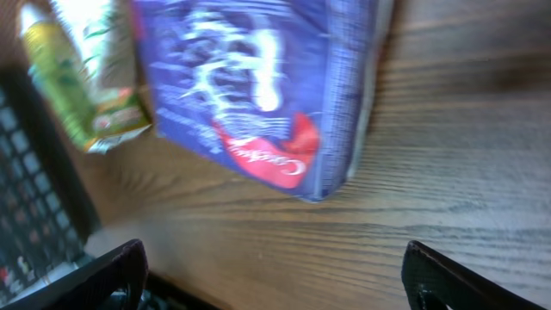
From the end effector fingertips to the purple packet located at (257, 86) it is 6 cm.
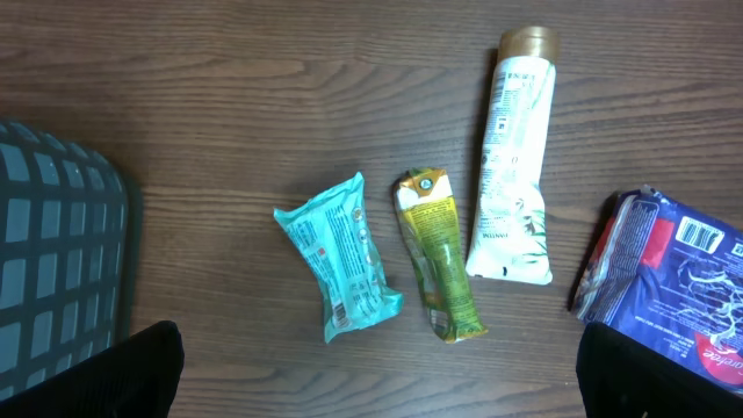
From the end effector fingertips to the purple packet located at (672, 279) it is 29 cm.
